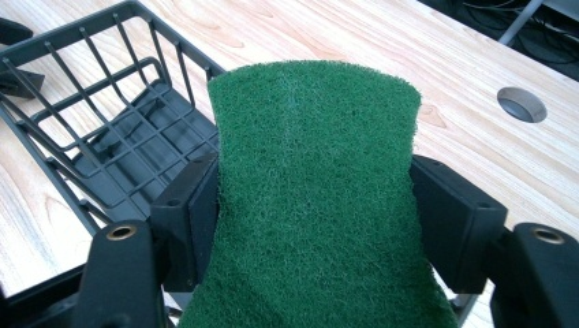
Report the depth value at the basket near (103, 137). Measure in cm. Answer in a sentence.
The camera is separated from the basket near (103, 137) by 21.4 cm.
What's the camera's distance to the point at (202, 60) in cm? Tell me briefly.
The depth of the point at (202, 60) is 16.6 cm.
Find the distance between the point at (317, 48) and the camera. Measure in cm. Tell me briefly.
The point at (317, 48) is at a depth of 32.6 cm.
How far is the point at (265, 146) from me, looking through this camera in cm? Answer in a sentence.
In camera coordinates, the point at (265, 146) has a depth of 8.4 cm.
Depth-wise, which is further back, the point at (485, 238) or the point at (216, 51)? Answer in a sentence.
Looking at the point at (485, 238) and the point at (216, 51), the one further back is the point at (216, 51).
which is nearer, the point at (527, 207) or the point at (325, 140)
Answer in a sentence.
From the camera's viewpoint, the closer of the point at (527, 207) and the point at (325, 140) is the point at (325, 140).
